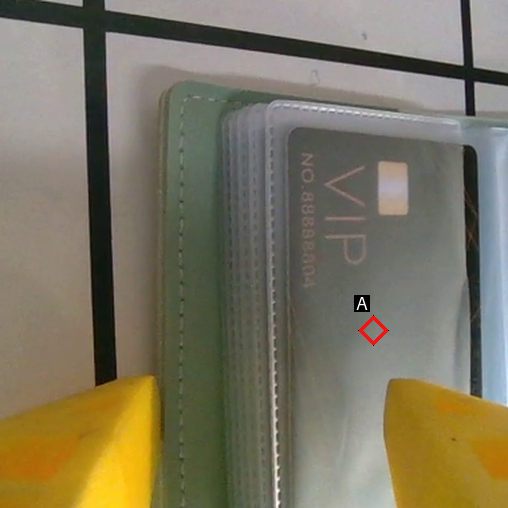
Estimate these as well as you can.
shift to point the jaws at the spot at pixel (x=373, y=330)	right 21mm, then up 4mm
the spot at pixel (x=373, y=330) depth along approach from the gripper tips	16mm
